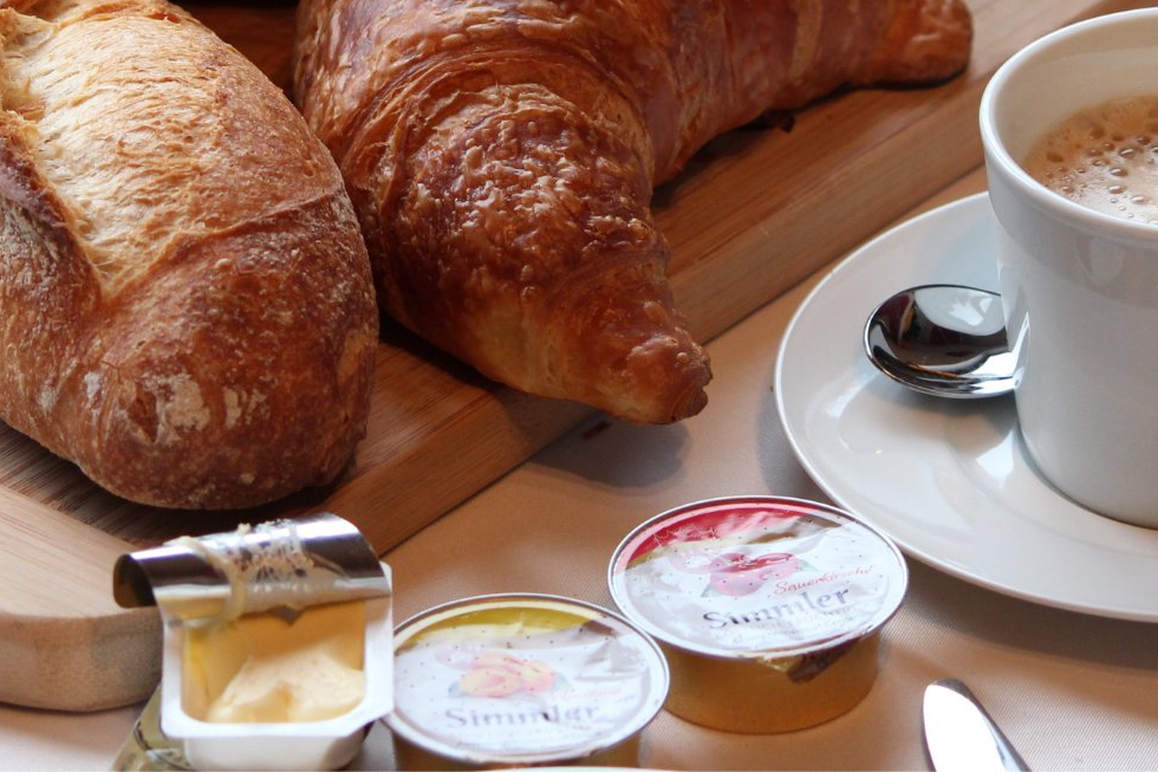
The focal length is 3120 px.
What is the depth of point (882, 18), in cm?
66.7
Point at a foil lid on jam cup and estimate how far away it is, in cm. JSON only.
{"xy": [760, 607], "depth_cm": 52.6}
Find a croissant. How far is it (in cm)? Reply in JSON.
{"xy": [586, 91], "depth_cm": 59.7}
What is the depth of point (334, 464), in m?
0.56
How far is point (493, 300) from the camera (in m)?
0.57
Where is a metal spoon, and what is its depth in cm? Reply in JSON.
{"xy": [944, 341], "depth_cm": 57.7}
